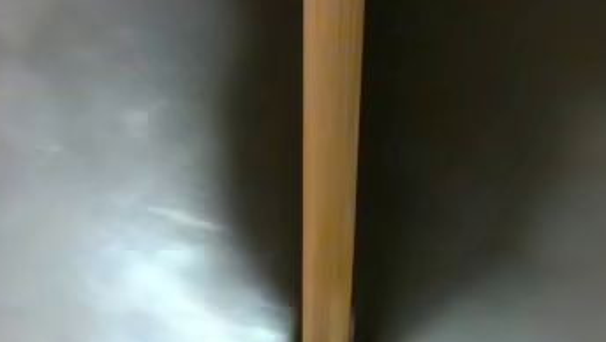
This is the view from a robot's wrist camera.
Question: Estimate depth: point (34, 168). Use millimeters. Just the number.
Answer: 88

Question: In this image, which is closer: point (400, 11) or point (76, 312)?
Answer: point (400, 11)

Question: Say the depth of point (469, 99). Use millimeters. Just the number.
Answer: 77

